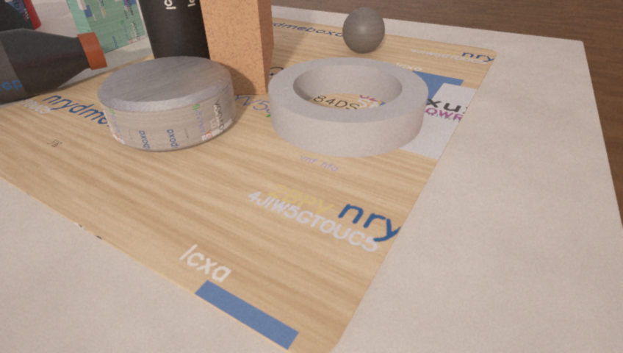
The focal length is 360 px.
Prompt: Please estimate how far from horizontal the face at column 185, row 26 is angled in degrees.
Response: 90°

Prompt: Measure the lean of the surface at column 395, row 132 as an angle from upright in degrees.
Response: 0°

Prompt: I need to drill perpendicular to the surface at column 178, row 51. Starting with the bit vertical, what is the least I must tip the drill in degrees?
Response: 90°

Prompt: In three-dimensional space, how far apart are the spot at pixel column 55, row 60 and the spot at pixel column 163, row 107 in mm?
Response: 147 millimeters

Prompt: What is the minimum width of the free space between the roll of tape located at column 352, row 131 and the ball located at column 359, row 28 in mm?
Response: 64 millimeters

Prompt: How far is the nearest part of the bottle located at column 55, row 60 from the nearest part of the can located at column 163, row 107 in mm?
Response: 66 millimeters

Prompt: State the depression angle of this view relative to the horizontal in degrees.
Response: 37°

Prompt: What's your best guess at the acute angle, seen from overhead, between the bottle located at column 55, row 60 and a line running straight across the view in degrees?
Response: 34°

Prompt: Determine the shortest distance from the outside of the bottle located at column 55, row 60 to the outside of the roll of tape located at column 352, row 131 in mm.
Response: 156 millimeters

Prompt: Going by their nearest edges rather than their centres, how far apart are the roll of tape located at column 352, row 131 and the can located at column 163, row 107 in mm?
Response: 25 millimeters

